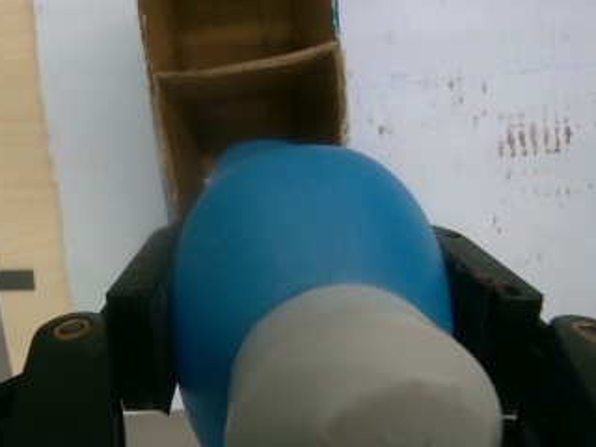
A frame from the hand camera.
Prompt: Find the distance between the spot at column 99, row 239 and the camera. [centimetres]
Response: Roughly 38.0 cm.

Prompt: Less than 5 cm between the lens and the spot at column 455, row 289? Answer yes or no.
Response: No.

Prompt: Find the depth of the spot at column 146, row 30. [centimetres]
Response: Roughly 20.0 cm.

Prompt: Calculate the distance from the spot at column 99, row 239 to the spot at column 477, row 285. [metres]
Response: Roughly 0.375 m.

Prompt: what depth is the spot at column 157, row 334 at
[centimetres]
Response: Roughly 7.3 cm.

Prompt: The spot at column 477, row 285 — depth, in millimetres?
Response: Roughly 83 mm.

